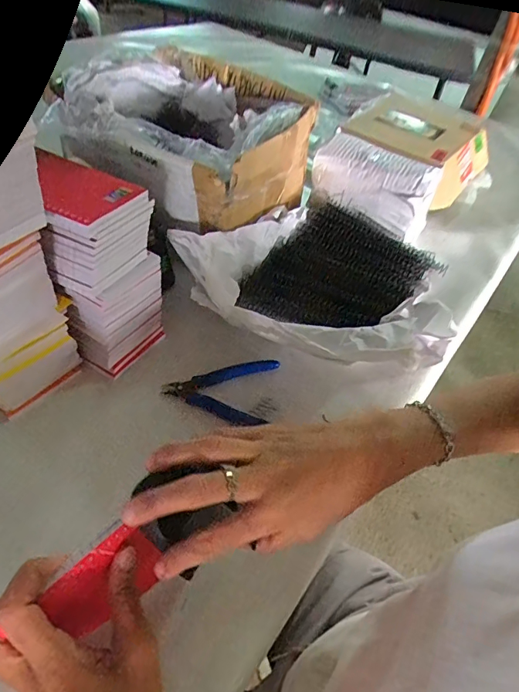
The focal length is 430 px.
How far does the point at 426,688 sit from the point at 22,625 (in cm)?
21.5

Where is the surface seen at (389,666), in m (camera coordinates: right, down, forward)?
(0.077, 0.189, 0.255)

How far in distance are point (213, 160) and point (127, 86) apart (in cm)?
26.8

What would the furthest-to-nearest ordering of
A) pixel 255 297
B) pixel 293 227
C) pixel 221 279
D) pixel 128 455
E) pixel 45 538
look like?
pixel 293 227, pixel 255 297, pixel 221 279, pixel 128 455, pixel 45 538

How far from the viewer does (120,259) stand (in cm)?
41.1

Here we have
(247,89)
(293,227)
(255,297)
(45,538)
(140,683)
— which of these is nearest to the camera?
(140,683)

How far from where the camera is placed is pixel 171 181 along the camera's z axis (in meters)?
0.488

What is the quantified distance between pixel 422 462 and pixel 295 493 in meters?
0.096

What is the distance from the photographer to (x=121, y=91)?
62.6 centimetres

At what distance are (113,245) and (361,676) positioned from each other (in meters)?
0.381

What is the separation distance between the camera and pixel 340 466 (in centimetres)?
28.2

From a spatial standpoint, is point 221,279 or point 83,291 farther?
point 221,279

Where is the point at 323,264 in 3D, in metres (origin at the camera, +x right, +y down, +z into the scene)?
(0.083, -0.105, 0.555)

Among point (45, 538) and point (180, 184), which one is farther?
point (180, 184)

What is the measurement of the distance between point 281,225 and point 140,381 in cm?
28.0

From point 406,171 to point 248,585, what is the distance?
56.8cm

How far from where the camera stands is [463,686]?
0.676 ft

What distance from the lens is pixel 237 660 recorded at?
0.304 metres

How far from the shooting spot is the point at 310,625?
45.4cm

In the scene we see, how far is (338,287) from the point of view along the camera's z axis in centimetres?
52.9

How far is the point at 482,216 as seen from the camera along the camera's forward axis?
814 mm

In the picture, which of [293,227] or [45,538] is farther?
[293,227]

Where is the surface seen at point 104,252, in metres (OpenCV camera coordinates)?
(-0.137, -0.082, 0.382)
